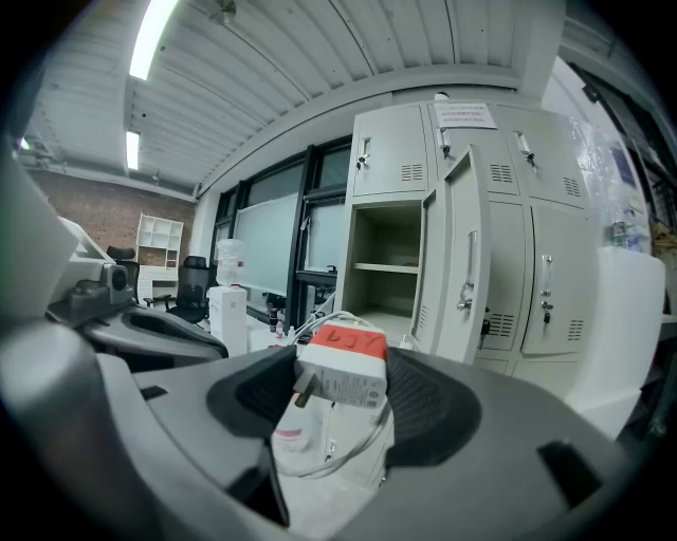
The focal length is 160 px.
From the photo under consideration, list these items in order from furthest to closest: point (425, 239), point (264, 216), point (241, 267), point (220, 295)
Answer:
1. point (264, 216)
2. point (241, 267)
3. point (220, 295)
4. point (425, 239)

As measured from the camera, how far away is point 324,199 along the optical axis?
1.53 m

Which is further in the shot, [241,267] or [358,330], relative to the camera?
[241,267]

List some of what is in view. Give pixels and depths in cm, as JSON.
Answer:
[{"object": "charger", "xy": [341, 368], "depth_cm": 7.9}]

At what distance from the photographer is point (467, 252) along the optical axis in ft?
0.80

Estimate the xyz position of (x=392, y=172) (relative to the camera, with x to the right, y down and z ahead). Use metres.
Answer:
(0.178, -0.338, 0.490)

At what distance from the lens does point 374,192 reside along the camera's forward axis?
1.707 ft

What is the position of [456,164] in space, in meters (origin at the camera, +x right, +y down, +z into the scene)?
(0.230, -0.213, 0.245)

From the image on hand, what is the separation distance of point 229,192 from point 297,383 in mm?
4182

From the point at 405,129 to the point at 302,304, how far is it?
172.1 centimetres

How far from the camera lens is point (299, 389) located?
0.248ft

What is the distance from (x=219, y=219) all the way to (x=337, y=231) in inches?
122.06

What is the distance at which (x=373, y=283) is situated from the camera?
931mm

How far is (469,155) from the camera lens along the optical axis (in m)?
0.20

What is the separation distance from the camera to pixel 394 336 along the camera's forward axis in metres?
0.47

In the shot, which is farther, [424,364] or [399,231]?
[399,231]

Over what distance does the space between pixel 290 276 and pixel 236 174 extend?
2.41m

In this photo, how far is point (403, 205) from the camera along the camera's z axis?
1.617ft
